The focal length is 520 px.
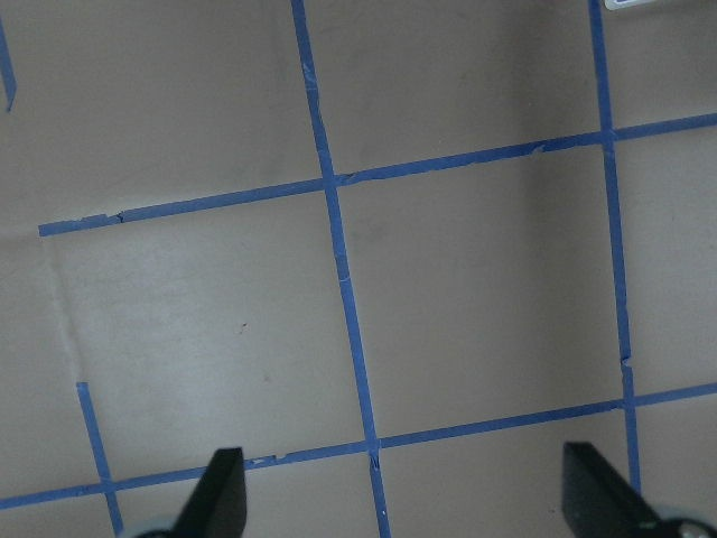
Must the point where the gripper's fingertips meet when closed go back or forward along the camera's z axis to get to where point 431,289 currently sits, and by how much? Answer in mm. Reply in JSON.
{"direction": "forward", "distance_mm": 296}

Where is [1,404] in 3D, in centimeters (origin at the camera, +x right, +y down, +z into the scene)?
(-32.3, 12.1, 46.5)

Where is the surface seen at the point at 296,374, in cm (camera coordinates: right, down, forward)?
(-5.8, 9.5, 46.6)

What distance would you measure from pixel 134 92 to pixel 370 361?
0.301 metres

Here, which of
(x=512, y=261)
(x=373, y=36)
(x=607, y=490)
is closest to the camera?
(x=607, y=490)

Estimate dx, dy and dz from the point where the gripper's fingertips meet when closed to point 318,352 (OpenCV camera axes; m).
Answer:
(-0.049, 0.017, 0.303)

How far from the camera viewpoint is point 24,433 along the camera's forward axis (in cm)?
47.0

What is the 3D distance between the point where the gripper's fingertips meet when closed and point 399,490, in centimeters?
35.9

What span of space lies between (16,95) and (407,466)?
0.463m

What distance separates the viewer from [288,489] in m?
0.484

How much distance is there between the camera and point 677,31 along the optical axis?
42.5cm

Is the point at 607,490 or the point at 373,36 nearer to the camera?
the point at 607,490

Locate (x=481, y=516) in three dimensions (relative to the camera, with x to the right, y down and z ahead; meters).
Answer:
(0.114, 0.234, 0.492)

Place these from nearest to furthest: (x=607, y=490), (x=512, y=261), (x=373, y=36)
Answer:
1. (x=607, y=490)
2. (x=373, y=36)
3. (x=512, y=261)

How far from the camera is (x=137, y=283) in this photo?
45.0cm

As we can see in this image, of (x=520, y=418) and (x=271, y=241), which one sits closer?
(x=271, y=241)

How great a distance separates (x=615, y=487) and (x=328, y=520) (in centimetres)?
42.5

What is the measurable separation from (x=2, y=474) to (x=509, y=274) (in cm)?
49.6

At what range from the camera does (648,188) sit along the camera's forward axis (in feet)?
1.462

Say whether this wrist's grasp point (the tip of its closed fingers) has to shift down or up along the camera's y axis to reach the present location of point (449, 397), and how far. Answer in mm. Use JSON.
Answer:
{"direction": "down", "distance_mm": 59}

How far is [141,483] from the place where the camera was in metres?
0.480

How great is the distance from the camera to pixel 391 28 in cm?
42.1

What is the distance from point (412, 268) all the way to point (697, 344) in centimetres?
26.8

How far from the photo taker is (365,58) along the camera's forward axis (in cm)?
42.4

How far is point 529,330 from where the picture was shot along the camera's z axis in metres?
0.464

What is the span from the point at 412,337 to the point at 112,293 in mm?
265
